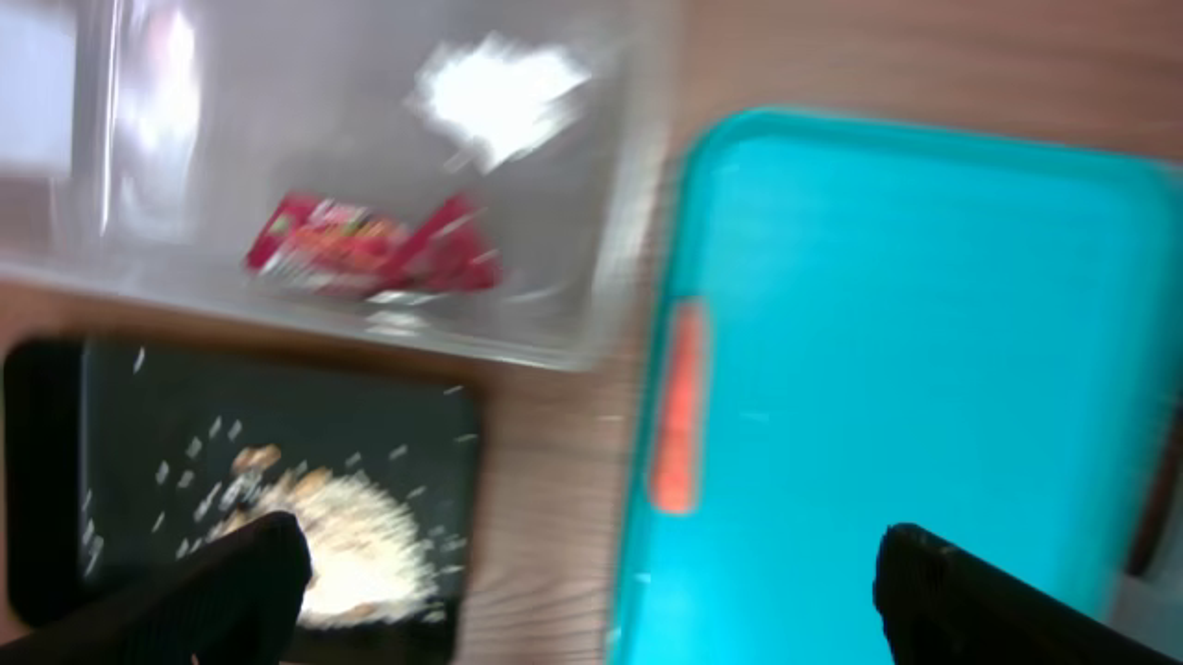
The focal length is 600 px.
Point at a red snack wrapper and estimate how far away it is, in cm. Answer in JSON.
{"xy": [335, 248], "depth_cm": 33.5}
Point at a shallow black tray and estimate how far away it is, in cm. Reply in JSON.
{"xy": [113, 403], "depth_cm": 36.8}
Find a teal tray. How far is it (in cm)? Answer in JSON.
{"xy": [930, 276], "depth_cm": 35.8}
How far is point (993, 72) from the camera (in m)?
0.34
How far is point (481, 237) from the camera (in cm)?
35.0
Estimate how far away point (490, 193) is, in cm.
34.9
